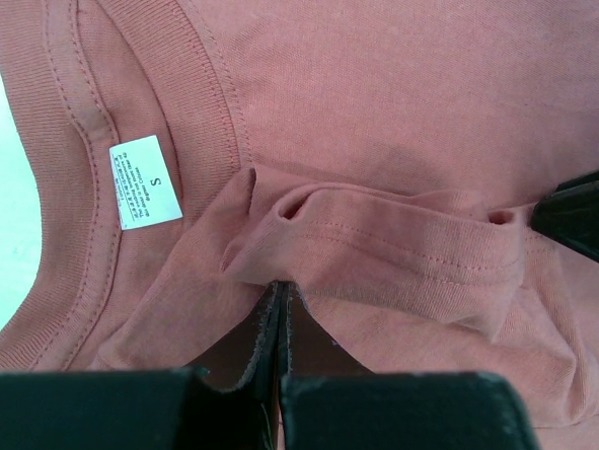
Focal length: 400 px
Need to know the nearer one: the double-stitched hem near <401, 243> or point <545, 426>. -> The double-stitched hem near <401, 243> is the nearer one.
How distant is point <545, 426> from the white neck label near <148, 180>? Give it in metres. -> Just about 0.194 metres.
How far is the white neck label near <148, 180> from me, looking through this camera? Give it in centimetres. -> 13.0 centimetres or so.
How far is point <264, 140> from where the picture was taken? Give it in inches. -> Maybe 5.5 inches.
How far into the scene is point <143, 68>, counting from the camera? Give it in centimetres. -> I'd estimate 12.7 centimetres.
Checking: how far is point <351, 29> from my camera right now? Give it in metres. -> It's roughly 0.142 metres from the lens.
